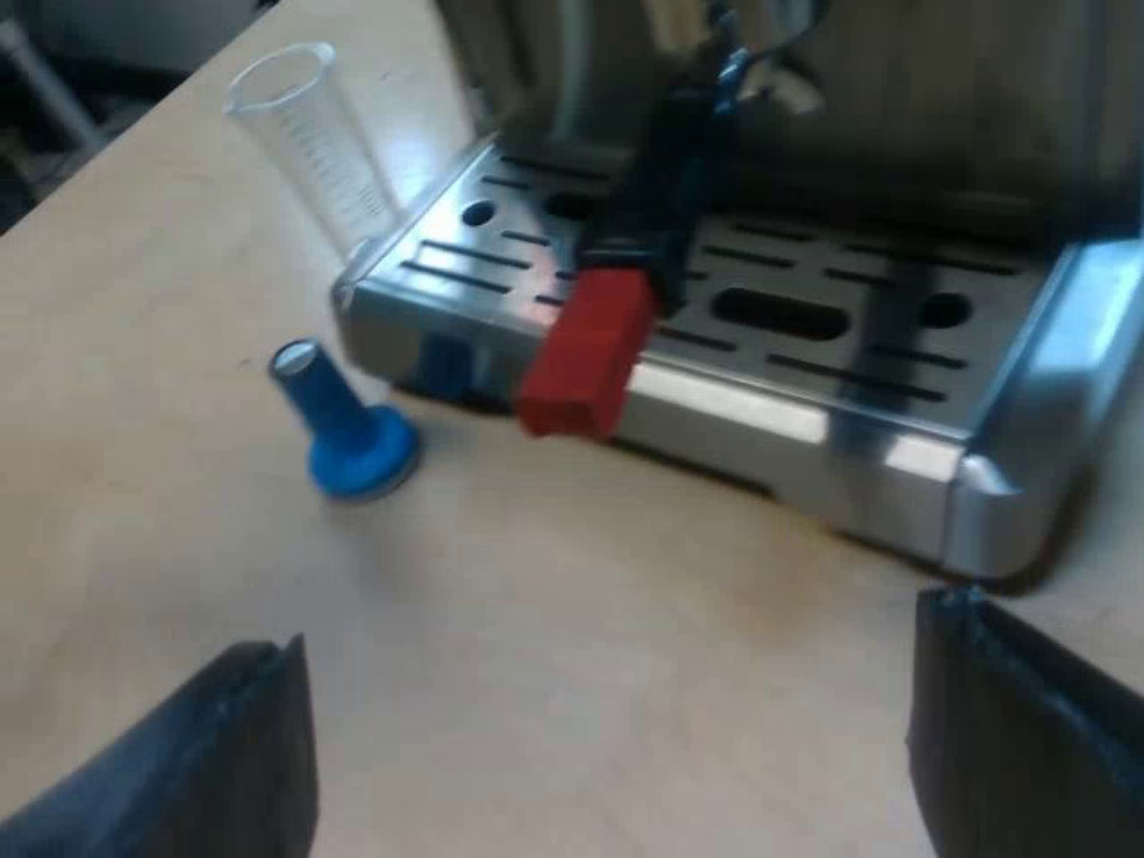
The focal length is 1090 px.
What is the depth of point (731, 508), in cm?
42.8
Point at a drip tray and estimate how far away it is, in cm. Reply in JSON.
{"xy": [1001, 483], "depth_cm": 34.0}
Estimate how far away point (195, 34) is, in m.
2.704
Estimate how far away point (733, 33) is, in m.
0.344
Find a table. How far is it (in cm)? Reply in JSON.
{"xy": [590, 610], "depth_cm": 41.5}
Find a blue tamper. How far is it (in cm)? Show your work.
Pixel: (344, 429)
Endpoints: (272, 377), (398, 483)
Span in the image = sqrt((398 - 272)^2 + (483 - 377)^2) = 165 px
Actual span ≈ 7.1 cm
Depth = focal length * actual span / span in the image = 1090 * 7.1 / 165 = 46.9 cm
